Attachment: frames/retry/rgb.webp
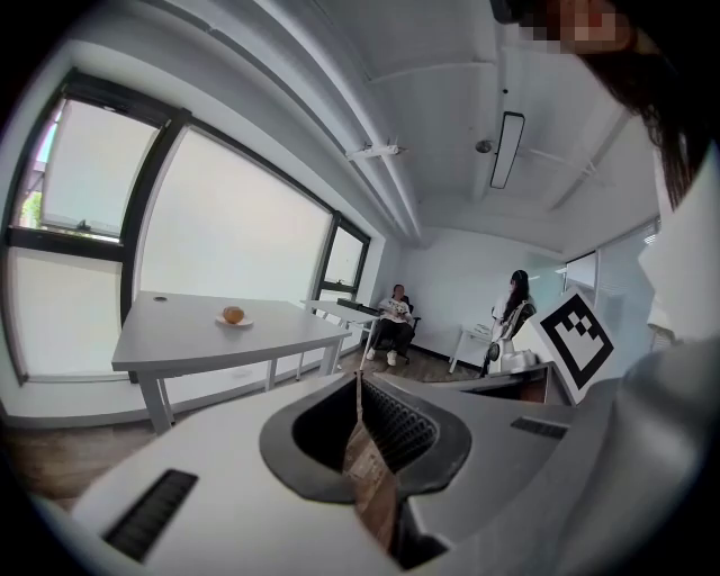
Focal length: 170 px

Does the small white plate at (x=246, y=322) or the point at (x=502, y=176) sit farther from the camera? the point at (x=502, y=176)
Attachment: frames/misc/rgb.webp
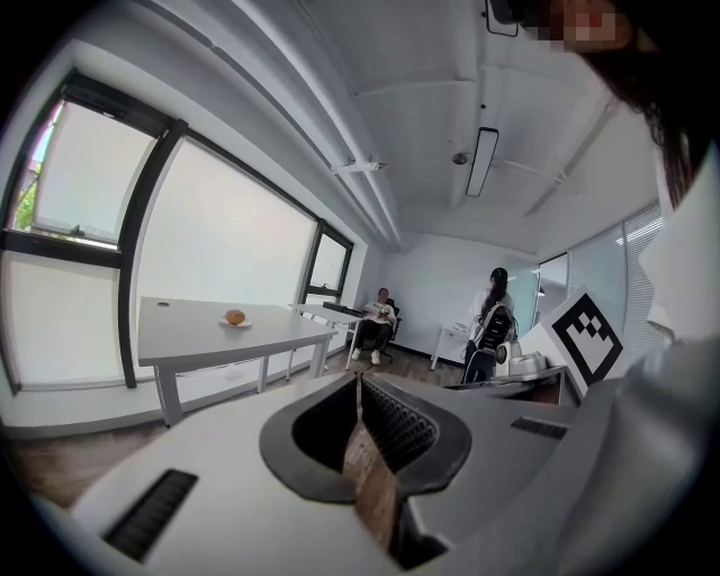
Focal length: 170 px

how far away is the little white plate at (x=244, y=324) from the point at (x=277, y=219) 120 cm
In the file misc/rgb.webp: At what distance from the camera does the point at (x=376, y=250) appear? 302 cm
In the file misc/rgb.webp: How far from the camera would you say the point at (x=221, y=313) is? 68 cm
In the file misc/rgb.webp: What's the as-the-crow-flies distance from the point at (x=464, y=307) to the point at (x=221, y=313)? 337 cm
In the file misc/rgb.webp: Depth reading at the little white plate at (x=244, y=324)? 64 cm
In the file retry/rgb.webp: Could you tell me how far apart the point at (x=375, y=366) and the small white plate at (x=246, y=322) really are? 190 cm
